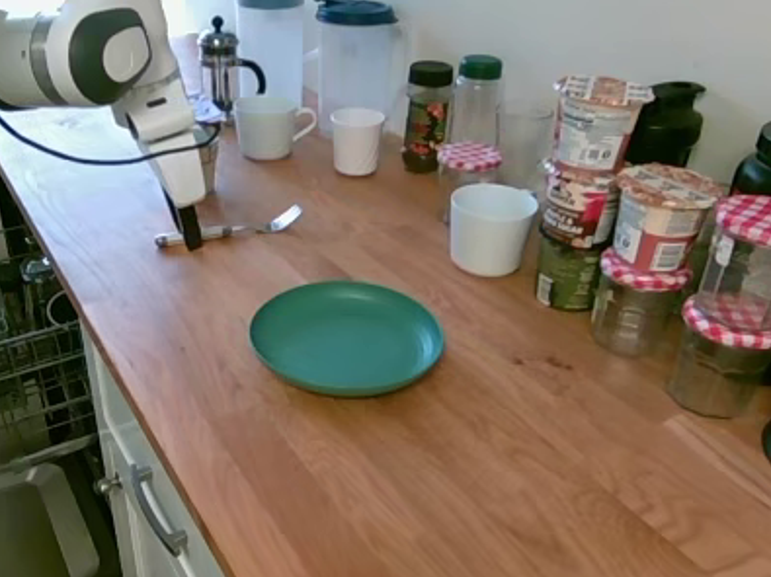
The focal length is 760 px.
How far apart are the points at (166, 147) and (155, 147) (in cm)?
1.2
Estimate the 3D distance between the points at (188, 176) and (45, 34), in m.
0.196
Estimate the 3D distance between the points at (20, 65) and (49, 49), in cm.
4.1
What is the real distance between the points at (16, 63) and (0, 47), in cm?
2.4
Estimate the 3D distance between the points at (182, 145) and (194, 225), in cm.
13.3
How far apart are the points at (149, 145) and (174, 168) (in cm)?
3.6
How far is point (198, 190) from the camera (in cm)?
82.4
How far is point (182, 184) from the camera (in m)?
0.815
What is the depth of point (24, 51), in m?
0.715
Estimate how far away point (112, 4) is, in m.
0.731
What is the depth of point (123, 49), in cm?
72.7
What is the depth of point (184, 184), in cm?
81.6
